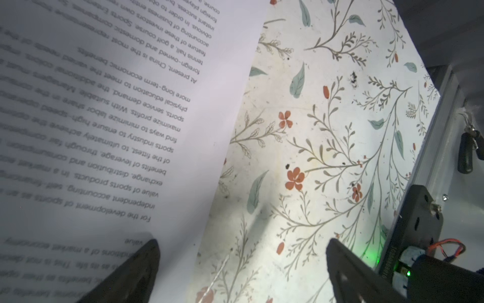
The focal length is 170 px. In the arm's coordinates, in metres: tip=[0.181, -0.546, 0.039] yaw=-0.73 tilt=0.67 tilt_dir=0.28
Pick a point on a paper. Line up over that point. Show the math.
Paper: pixel (104, 131)
Going straight down, the gripper lands at: (227, 235)
Error right in the picture ≈ -0.070 m
Error up in the picture ≈ 0.061 m
Picture right, in the arm's axes = (cos(yaw), sin(yaw)) = (cos(-0.73), sin(-0.73)) = (0.745, -0.667)
Picture up, in the arm's axes = (-sin(yaw), cos(yaw)) = (0.667, 0.745)
Move = error right · picture right + error up · picture up = -0.070 · (0.745, -0.667) + 0.061 · (0.667, 0.745) = (-0.011, 0.092) m
Target = tip + move = (0.181, -0.546) + (-0.011, 0.092) = (0.170, -0.454) m
Length of the move = √((-0.011)² + 0.092²) = 0.093 m
Lined up to begin with (within 0.02 m)? 0.093 ≥ 0.02, so no
